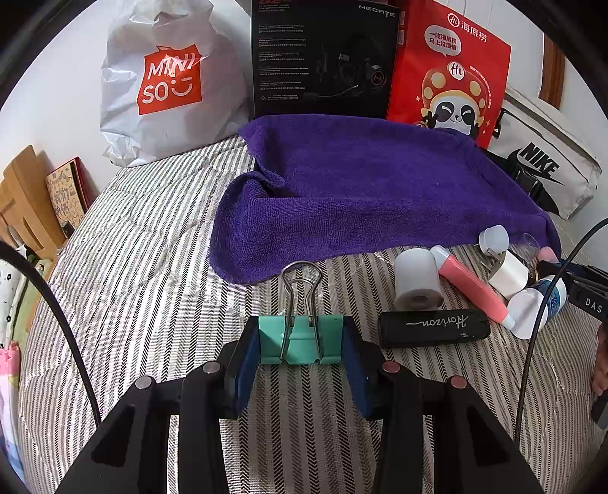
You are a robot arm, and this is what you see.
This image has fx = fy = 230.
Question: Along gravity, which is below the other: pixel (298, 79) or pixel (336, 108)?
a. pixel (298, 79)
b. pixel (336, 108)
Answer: b

